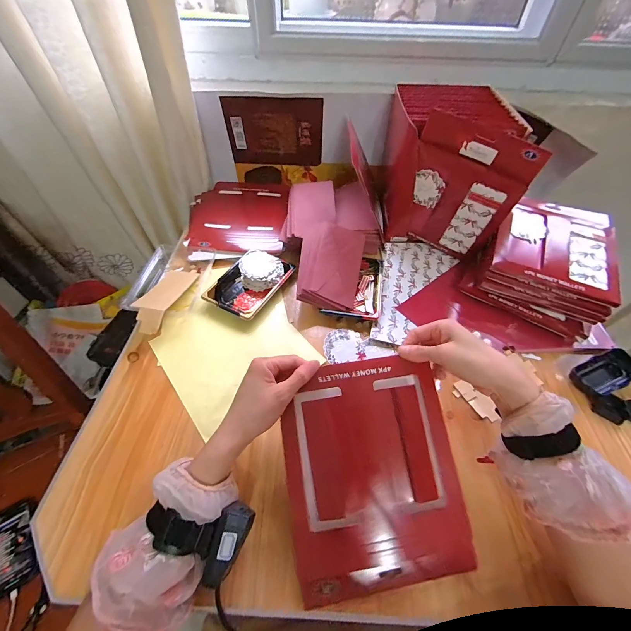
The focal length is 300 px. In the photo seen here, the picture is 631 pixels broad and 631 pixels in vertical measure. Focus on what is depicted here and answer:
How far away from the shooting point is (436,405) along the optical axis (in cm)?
36.5

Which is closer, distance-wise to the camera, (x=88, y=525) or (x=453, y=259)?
(x=88, y=525)

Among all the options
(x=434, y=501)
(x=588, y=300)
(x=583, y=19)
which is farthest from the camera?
(x=583, y=19)

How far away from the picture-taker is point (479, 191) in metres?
0.524

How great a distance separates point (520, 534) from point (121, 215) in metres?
1.069

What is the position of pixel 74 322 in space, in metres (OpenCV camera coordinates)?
(-0.830, 0.023, 1.033)

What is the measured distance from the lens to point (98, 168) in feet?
2.443

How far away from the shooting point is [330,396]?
0.363 m

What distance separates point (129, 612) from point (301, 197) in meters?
0.670

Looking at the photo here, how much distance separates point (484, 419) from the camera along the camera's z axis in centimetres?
44.0

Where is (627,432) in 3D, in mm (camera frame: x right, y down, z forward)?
(444, 167, 427)

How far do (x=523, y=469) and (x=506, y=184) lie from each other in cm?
43.4

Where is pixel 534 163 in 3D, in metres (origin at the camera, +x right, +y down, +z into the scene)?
(0.334, -0.232, 0.458)

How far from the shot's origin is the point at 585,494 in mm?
261

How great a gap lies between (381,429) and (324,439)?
0.069 metres

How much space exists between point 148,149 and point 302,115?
37.0cm

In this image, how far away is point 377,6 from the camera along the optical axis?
0.906m

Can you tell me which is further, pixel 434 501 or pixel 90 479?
pixel 90 479

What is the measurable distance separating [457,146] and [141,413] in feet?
2.163

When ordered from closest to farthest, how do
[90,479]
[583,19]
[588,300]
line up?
1. [90,479]
2. [588,300]
3. [583,19]

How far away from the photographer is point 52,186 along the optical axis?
0.800 metres

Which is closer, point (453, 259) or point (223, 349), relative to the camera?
point (223, 349)

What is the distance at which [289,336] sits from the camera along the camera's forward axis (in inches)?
20.99
